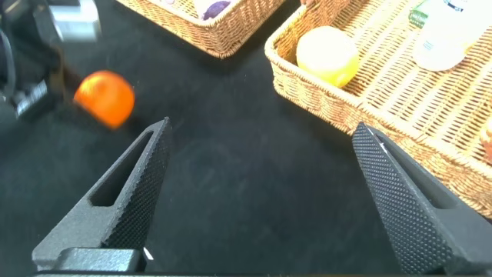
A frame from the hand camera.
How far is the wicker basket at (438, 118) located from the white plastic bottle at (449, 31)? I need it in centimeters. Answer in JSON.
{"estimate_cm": 8.7}
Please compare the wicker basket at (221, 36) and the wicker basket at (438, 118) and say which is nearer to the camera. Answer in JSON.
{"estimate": "wicker basket at (438, 118)"}
